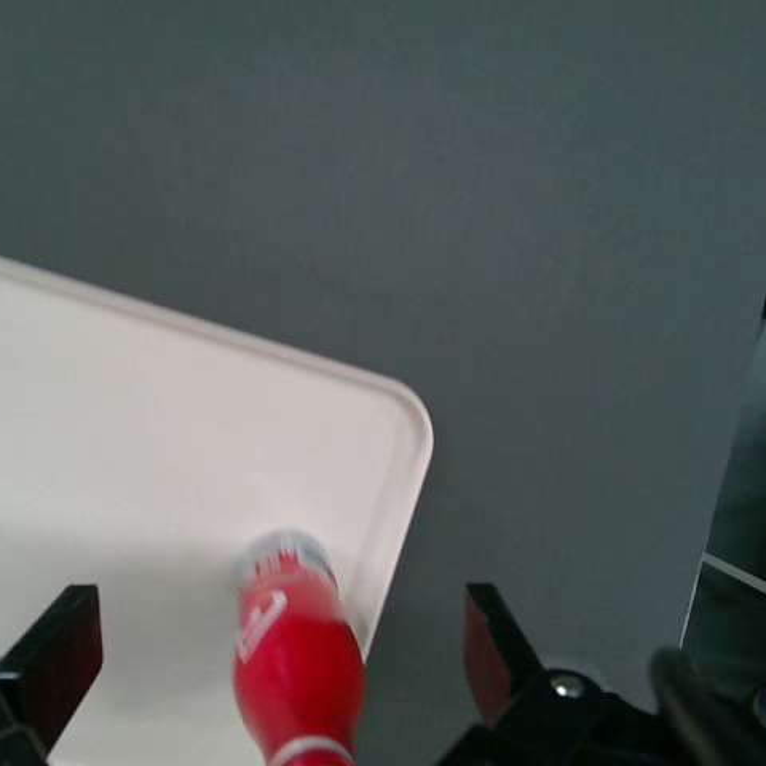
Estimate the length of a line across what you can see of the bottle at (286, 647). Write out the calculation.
True size ≈ 4.9 cm
Edge pixels: (236, 647), (359, 647)
Apparent size = 359 - 236 = 123 px
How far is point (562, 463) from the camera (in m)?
0.36
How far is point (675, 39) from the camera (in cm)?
34.6
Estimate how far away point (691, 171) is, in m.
0.35
